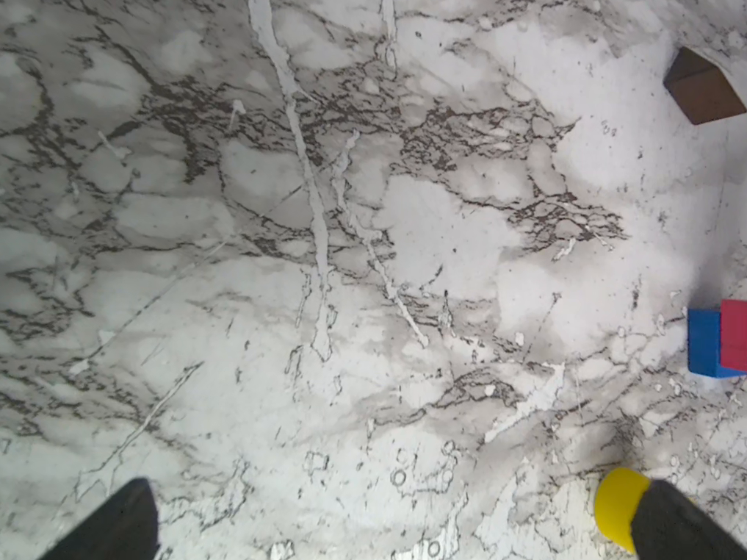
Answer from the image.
### In pixel coordinates with the origin at the top-left and y increasing downward, which has the larger y value: the yellow cylinder at column 621, row 489 or the dark brown block at column 695, row 81?
the yellow cylinder

### Suppose the robot wants the dark brown block at column 695, row 81 dead centre in its view. Should it rotate the camera right or left?
right

### If the camera were level and pointing due north, would the yellow cylinder at column 621, row 489 be toward the east or west?
east

### The yellow cylinder at column 621, row 489 gets reached by a sideways scan starting at the image centre if the scan goes which way, left or right?
right

